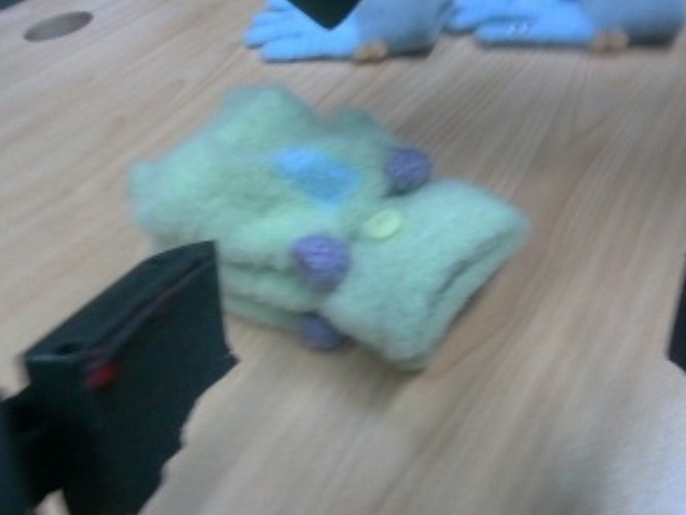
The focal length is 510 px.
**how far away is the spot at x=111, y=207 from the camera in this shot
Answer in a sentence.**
In camera coordinates, the spot at x=111, y=207 has a depth of 0.237m.

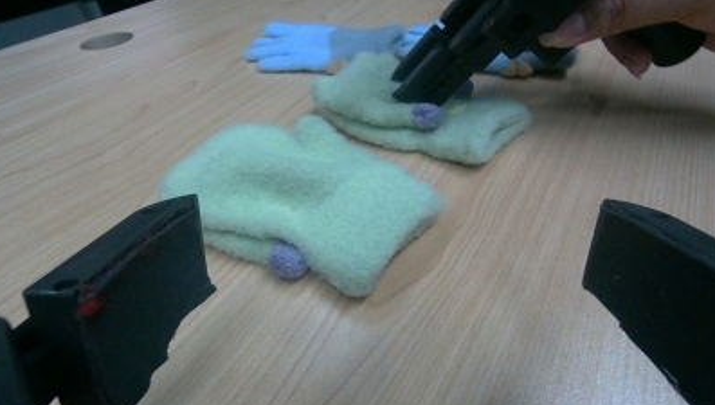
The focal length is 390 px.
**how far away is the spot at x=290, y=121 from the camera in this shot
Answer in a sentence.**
In camera coordinates, the spot at x=290, y=121 has a depth of 0.248m.

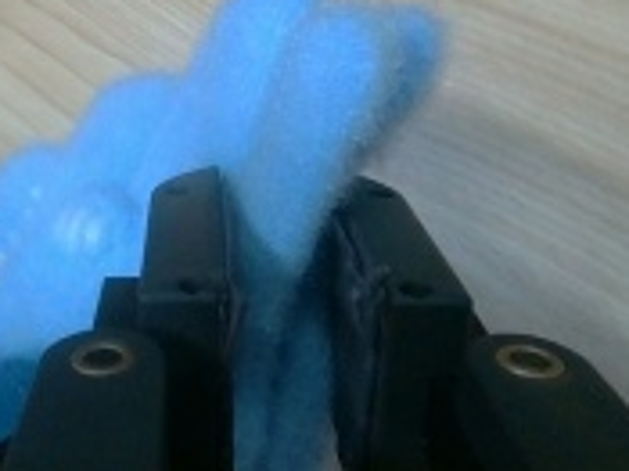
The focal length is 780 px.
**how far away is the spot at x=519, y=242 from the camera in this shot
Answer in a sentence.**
In camera coordinates, the spot at x=519, y=242 has a depth of 0.153m.

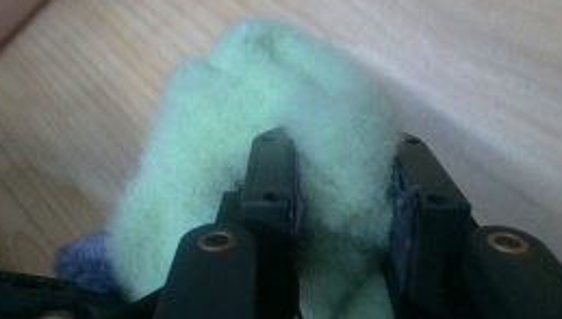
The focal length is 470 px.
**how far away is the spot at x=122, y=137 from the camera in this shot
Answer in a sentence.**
In camera coordinates, the spot at x=122, y=137 has a depth of 0.173m.

